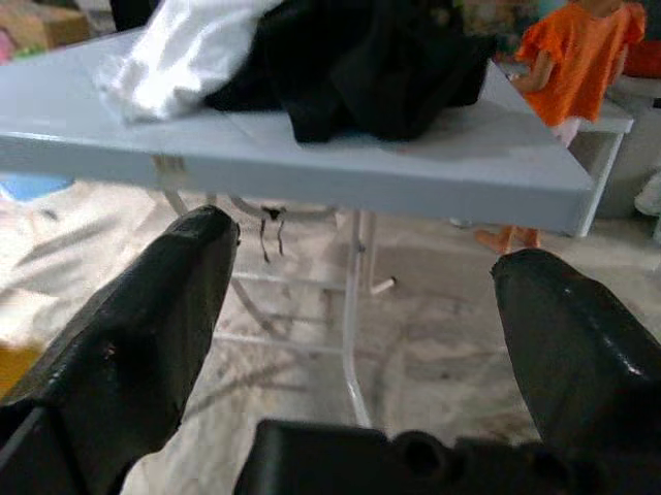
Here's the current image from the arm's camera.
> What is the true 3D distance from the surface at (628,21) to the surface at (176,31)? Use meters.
Approx. 1.145m
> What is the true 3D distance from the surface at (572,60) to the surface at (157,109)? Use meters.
Approx. 1.085m
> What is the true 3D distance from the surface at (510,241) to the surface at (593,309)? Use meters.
Approx. 1.451m
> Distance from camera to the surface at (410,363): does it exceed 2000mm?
Nope
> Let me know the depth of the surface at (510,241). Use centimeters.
Approx. 140.6cm
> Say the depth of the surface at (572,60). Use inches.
Approx. 42.1in
